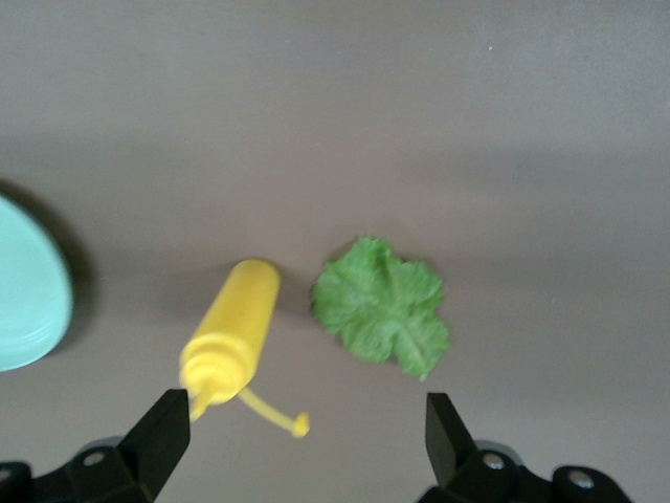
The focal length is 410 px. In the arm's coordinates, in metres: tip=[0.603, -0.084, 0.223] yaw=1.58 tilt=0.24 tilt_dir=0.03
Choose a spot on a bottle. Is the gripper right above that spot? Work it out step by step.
Bottle: pixel (222, 353)
Spot straight below the gripper: (321, 233)
Gap right in the picture ≈ -0.060 m
Gap up in the picture ≈ -0.034 m
Picture right, in the arm's axes = (cos(yaw), sin(yaw)) = (cos(1.58), sin(1.58)) = (-0.009, 1.000)
Picture up, in the arm's axes = (-sin(yaw), cos(yaw)) = (-1.000, -0.009)
Move = gap right · picture right + gap up · picture up = -0.060 · (-0.009, 1.000) + (-0.034) · (-1.000, -0.009) = (0.035, -0.060) m
New position = tip + move = (0.603, -0.084) + (0.035, -0.060) = (0.638, -0.144) m
Distance to move = √(0.035² + (-0.060)²) = 0.069 m
Lined up (within 0.02 m)? 0.069 ≥ 0.02, so no
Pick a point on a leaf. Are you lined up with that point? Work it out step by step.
Leaf: pixel (375, 299)
Spot straight below the gripper: (321, 233)
Gap right in the picture ≈ 0.050 m
Gap up in the picture ≈ -0.064 m
Picture right, in the arm's axes = (cos(yaw), sin(yaw)) = (cos(1.58), sin(1.58)) = (-0.009, 1.000)
Picture up, in the arm's axes = (-sin(yaw), cos(yaw)) = (-1.000, -0.009)
Move = gap right · picture right + gap up · picture up = 0.050 · (-0.009, 1.000) + (-0.064) · (-1.000, -0.009) = (0.064, 0.051) m
New position = tip + move = (0.603, -0.084) + (0.064, 0.051) = (0.667, -0.033) m
Distance to move = √(0.064² + 0.051²) = 0.082 m
Lined up (within 0.02 m)? 0.082 ≥ 0.02, so no
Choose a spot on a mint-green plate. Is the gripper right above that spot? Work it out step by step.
Mint-green plate: pixel (36, 283)
Spot straight below the gripper: (321, 233)
Gap right in the picture ≈ -0.273 m
Gap up in the picture ≈ -0.045 m
Picture right, in the arm's axes = (cos(yaw), sin(yaw)) = (cos(1.58), sin(1.58)) = (-0.009, 1.000)
Picture up, in the arm's axes = (-sin(yaw), cos(yaw)) = (-1.000, -0.009)
Move = gap right · picture right + gap up · picture up = -0.273 · (-0.009, 1.000) + (-0.045) · (-1.000, -0.009) = (0.047, -0.273) m
New position = tip + move = (0.603, -0.084) + (0.047, -0.273) = (0.650, -0.357) m
Distance to move = √(0.047² + (-0.273)²) = 0.277 m
Lined up (within 0.02 m)? 0.277 ≥ 0.02, so no
